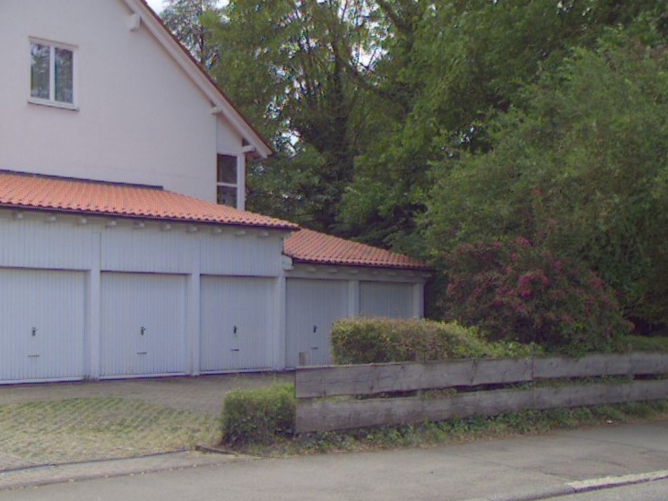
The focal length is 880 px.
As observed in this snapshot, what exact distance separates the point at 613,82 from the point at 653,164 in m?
1.36

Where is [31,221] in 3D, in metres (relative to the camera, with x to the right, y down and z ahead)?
(-5.66, -0.53, 15.91)

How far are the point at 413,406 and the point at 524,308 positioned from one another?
9.63 feet

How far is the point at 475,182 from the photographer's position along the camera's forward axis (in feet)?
43.8

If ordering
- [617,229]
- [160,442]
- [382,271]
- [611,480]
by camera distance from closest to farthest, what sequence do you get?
[611,480] < [160,442] < [617,229] < [382,271]

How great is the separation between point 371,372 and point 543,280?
3.17m

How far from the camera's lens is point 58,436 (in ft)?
29.6

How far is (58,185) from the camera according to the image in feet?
59.4

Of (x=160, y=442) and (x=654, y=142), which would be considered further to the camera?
(x=654, y=142)

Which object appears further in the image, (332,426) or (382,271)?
(382,271)

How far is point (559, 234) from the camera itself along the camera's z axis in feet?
40.5

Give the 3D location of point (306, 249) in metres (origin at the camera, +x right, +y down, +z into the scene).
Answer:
(-0.71, -0.02, 20.66)

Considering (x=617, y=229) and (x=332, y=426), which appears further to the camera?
(x=617, y=229)

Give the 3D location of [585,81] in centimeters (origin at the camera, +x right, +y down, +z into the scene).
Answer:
(322, -214, 1263)

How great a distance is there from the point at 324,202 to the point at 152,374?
51.9 ft

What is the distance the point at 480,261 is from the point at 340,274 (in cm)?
1001

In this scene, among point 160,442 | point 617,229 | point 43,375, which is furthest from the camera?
point 43,375

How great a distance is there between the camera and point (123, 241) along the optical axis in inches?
685

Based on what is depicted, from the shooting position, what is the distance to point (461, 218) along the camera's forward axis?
502 inches

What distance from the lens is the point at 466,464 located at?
8.13m

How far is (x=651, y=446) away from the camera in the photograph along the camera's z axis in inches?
381

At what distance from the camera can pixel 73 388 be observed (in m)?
13.5

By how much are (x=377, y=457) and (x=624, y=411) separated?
5.06 metres
